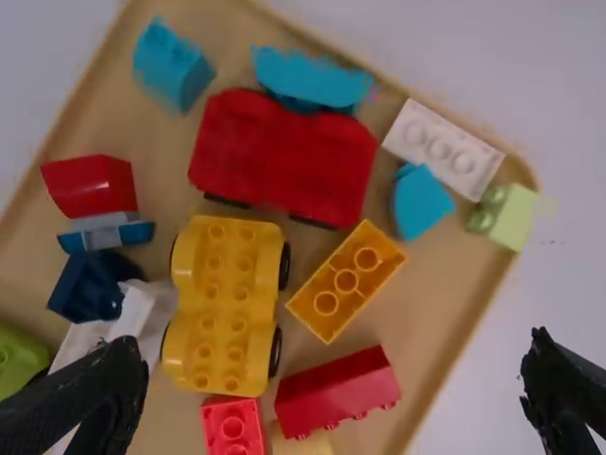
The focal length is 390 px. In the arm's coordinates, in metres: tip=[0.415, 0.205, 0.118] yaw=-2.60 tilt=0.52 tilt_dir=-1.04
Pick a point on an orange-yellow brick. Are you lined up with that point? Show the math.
Orange-yellow brick: pixel (346, 281)
Spot straight below the gripper: (330, 295)
Gap right in the picture: about 0.008 m
Gap up in the picture: about 0.008 m
Picture right, in the arm's axes = (cos(yaw), sin(yaw)) = (cos(-2.60), sin(-2.60)) = (-0.857, -0.516)
Picture up, in the arm's axes = (-sin(yaw), cos(yaw)) = (0.516, -0.857)
Move = gap right * picture right + gap up * picture up = 0.008 * (-0.857, -0.516) + 0.008 * (0.516, -0.857) = (-0.003, -0.011) m
Target = tip + move = (0.415, 0.205) + (-0.003, -0.011) = (0.412, 0.194) m
Length of the move = sqrt((-0.003)^2 + (-0.011)^2) = 0.011 m
Lined up (within 0.02 m)? 0.011 < 0.02, so yes
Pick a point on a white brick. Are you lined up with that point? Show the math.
White brick: pixel (442, 150)
Spot straight below the gripper: (330, 295)
Gap right in the picture: about 0.066 m
Gap up in the picture: about 0.082 m
Picture right, in the arm's axes = (cos(yaw), sin(yaw)) = (cos(-2.60), sin(-2.60)) = (-0.857, -0.516)
Picture up, in the arm's axes = (-sin(yaw), cos(yaw)) = (0.516, -0.857)
Move = gap right * picture right + gap up * picture up = 0.066 * (-0.857, -0.516) + 0.082 * (0.516, -0.857) = (-0.014, -0.104) m
Target = tip + move = (0.415, 0.205) + (-0.014, -0.104) = (0.401, 0.101) m
Length of the move = sqrt((-0.014)^2 + (-0.104)^2) = 0.105 m
Lined up (within 0.02 m)? 0.105 >= 0.02, so no
